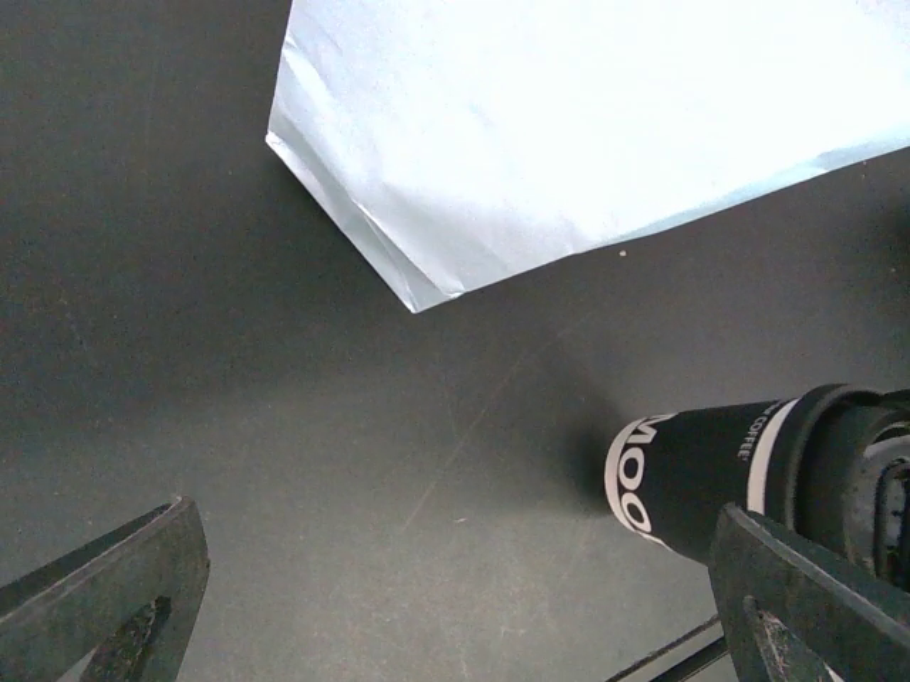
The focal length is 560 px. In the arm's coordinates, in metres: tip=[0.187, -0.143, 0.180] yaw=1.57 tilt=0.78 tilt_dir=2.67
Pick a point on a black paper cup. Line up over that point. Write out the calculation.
Black paper cup: at (677, 468)
Where the gripper would land: (305, 497)
Offset right in the image: about 0.136 m
Offset up in the image: about 0.013 m
Image right, in the arm's axes = (cos(yaw), sin(yaw)) = (cos(1.57), sin(1.57)) = (0.001, 1.000)
Image up, in the arm's axes = (-sin(yaw), cos(yaw)) = (-1.000, 0.001)
Move = offset right * image right + offset up * image up = 0.136 * (0.001, 1.000) + 0.013 * (-1.000, 0.001) = (-0.013, 0.136) m
Goal = tip + move = (0.187, -0.143) + (-0.013, 0.136) = (0.174, -0.007) m
Length of the move = sqrt((-0.013)^2 + 0.136^2) = 0.137 m
Lined up before the move (within 0.02 m)? 0.137 >= 0.02, so no
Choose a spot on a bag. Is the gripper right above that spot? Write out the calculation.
Bag: at (481, 141)
Where the gripper would land: (305, 497)
Offset right in the image: about 0.023 m
Offset up in the image: about 0.103 m
Image right, in the arm's axes = (cos(yaw), sin(yaw)) = (cos(1.57), sin(1.57)) = (0.001, 1.000)
Image up, in the arm's axes = (-sin(yaw), cos(yaw)) = (-1.000, 0.001)
Move = offset right * image right + offset up * image up = 0.023 * (0.001, 1.000) + 0.103 * (-1.000, 0.001) = (-0.103, 0.023) m
Goal = tip + move = (0.187, -0.143) + (-0.103, 0.023) = (0.084, -0.120) m
Length of the move = sqrt((-0.103)^2 + 0.023^2) = 0.106 m
Lined up (within 0.02 m)? 0.106 >= 0.02, so no
